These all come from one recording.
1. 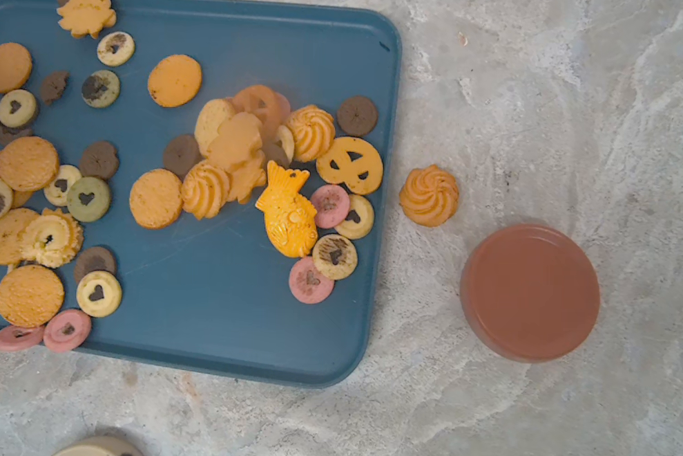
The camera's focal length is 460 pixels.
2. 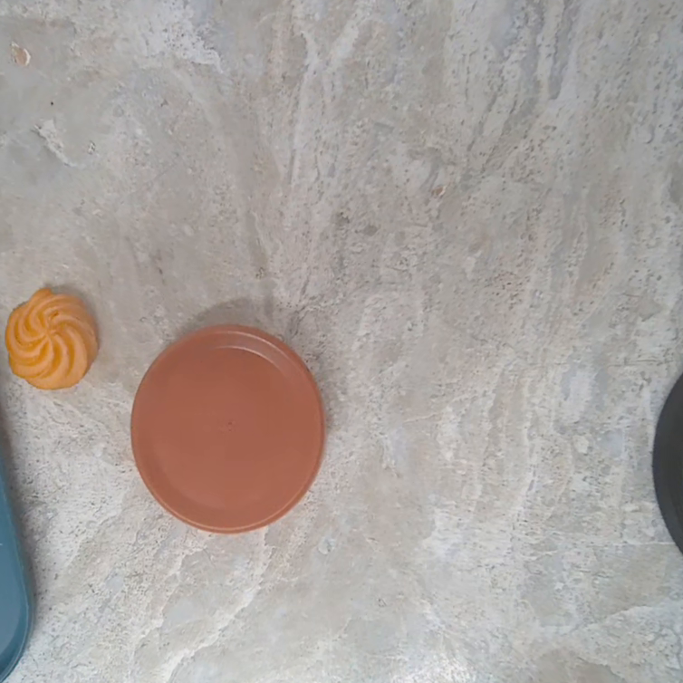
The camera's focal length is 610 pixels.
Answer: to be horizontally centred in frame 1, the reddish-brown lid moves left.
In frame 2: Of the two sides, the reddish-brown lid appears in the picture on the left.
